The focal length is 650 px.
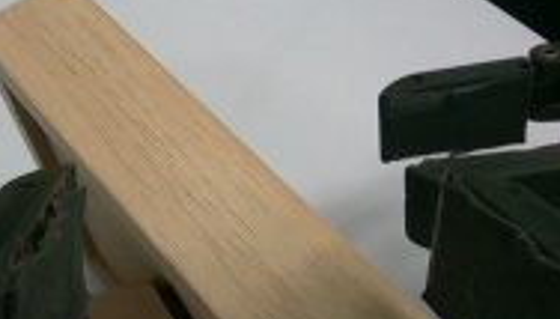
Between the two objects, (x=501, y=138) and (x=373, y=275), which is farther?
(x=501, y=138)

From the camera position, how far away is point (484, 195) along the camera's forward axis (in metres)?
0.09

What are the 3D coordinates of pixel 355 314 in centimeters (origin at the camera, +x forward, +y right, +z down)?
(11.4, 1.3, 2.7)

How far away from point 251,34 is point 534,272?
34.8 cm

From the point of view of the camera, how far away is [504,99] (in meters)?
0.18

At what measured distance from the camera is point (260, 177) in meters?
0.13

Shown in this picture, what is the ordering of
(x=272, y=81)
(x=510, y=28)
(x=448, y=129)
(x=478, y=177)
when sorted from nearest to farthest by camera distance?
(x=478, y=177)
(x=448, y=129)
(x=272, y=81)
(x=510, y=28)

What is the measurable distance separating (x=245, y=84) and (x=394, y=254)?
12.9 cm

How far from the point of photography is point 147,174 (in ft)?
0.41

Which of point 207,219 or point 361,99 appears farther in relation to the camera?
point 361,99

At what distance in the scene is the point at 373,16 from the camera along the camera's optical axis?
1.593 feet

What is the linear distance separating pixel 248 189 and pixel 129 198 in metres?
0.02

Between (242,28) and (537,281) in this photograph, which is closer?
(537,281)

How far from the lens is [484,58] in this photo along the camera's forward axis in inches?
19.40

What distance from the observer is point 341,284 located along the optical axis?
0.12 meters

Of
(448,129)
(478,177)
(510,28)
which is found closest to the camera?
(478,177)

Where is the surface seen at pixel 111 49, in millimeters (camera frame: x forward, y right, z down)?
(142, -38, -25)

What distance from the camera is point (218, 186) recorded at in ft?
0.41

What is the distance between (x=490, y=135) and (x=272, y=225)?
0.296 ft

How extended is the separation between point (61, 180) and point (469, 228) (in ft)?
0.19

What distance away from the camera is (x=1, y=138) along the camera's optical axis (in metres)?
0.27

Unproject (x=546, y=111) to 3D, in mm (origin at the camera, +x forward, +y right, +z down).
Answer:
(188, 72, -13)
